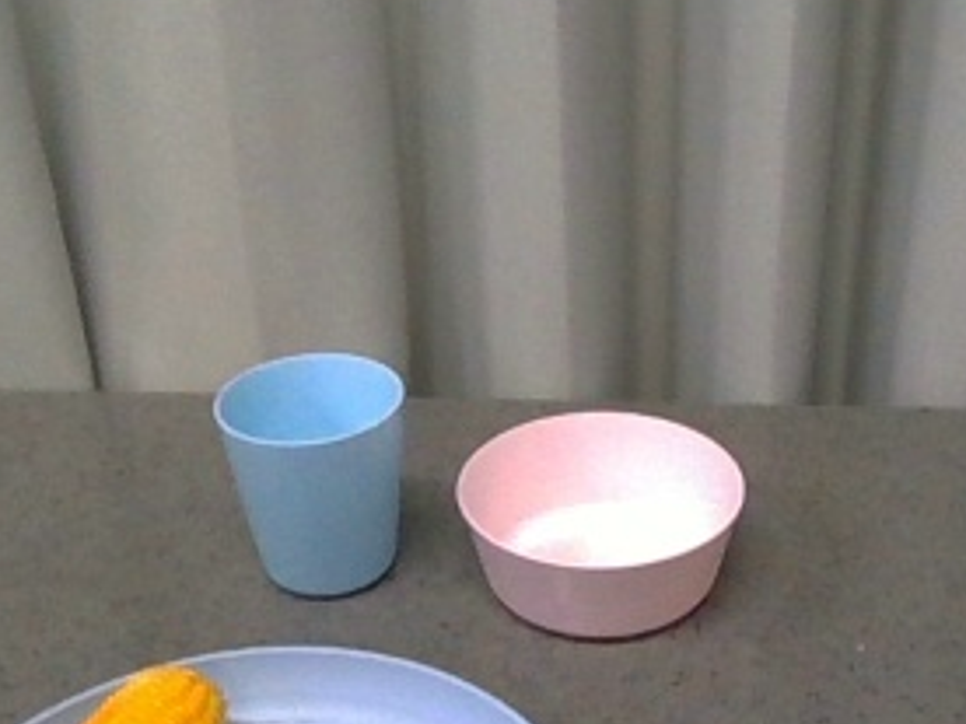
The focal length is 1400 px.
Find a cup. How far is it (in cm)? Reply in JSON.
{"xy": [313, 526], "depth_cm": 56.7}
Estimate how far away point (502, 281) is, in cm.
71.7
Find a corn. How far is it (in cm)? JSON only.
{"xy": [166, 711], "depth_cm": 46.8}
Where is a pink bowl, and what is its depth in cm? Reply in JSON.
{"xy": [600, 515], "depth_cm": 63.4}
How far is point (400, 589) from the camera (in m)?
0.596
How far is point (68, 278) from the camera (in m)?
0.739
